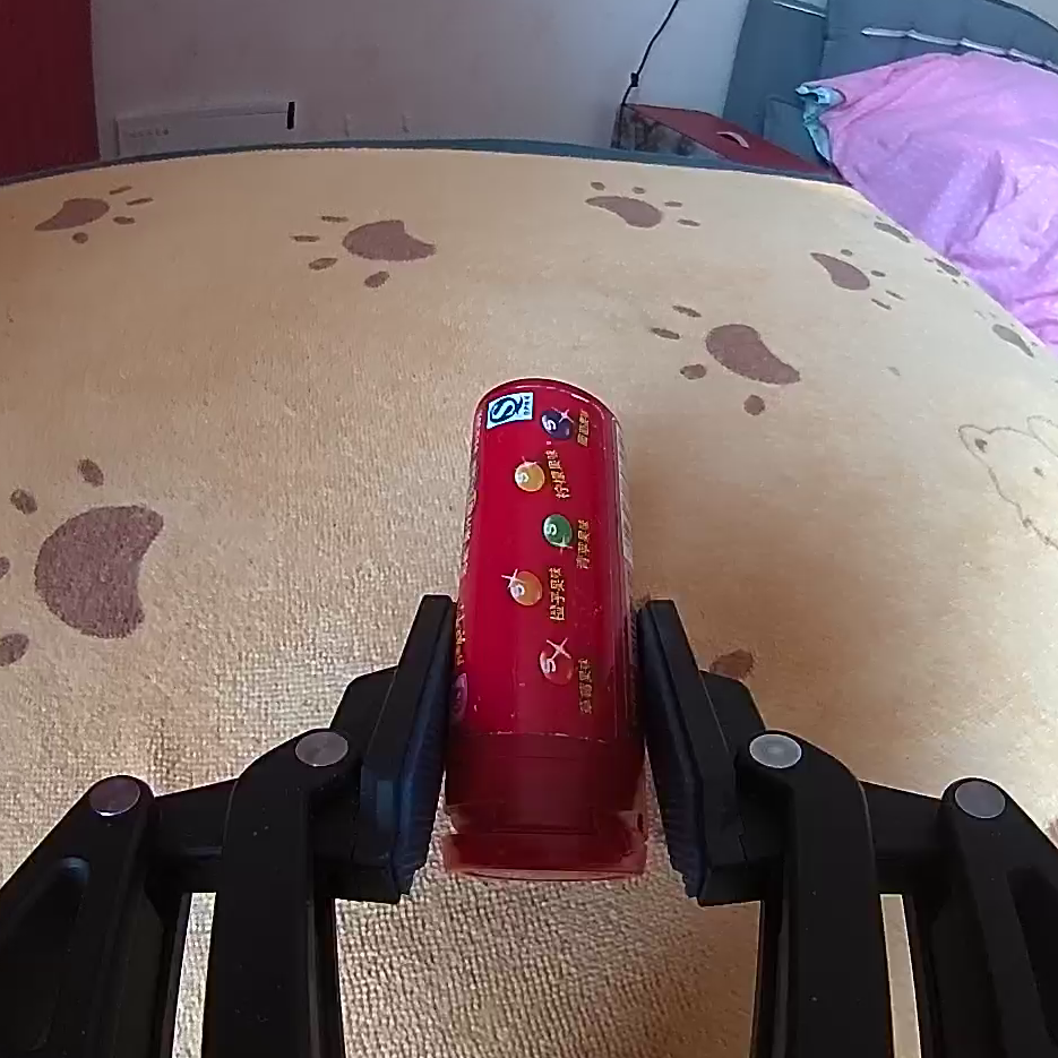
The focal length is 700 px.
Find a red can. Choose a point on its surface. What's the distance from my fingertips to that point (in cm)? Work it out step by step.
Where the fingertips would meet: at (541, 617), depth ≈ 13.1 cm
Red can: at (544, 738), depth ≈ 9.2 cm
Forward = object depth - fingertip depth = 9.2 - 13.1 = -3.9 cm
Right of the fingertips ≈ 0.0 cm
Down from the fingertips ≈ 0.8 cm
Distance = sqrt(forward^2 + right^2 + down^2) = sqrt((-3.9)^2 + 0.0^2 + 0.8^2) = 4.0 cm
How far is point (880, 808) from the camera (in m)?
0.070
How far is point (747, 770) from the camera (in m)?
0.075
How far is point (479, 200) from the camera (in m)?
0.354
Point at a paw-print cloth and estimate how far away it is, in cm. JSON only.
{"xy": [136, 472], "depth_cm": 18.1}
